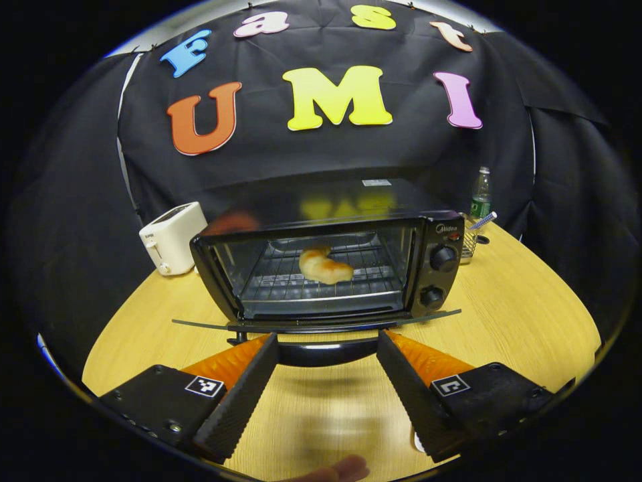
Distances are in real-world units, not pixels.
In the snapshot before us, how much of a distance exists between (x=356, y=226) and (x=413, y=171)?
1.770 ft

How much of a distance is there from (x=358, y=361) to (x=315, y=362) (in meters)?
0.140

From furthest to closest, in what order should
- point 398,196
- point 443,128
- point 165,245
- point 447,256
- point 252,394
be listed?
point 443,128
point 165,245
point 398,196
point 447,256
point 252,394

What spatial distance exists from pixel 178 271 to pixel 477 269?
70.1 cm

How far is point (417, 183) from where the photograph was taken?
63.0 cm

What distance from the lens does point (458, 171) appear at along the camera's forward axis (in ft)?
1.957

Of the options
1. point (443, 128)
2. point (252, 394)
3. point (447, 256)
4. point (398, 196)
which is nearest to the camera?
point (252, 394)

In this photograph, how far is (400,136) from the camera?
0.565 metres

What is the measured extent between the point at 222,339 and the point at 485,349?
0.403 metres

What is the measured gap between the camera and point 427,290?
0.805 ft

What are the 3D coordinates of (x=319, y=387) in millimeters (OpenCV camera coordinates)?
(-4, 202, 204)

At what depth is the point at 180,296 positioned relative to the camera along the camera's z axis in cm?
38.9

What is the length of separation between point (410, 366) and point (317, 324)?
0.698 feet

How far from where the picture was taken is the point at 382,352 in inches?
4.83

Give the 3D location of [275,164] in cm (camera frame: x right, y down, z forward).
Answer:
(-14.2, -27.1, 61.9)

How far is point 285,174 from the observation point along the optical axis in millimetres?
634

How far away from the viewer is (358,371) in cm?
22.1

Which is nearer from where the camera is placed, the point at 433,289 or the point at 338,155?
the point at 433,289

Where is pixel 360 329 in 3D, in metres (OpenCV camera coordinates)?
(0.055, 0.140, 0.273)

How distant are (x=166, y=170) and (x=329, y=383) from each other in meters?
0.859

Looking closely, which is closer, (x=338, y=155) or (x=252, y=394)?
(x=252, y=394)

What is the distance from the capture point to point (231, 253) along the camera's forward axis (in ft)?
0.936

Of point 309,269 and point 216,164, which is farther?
point 216,164
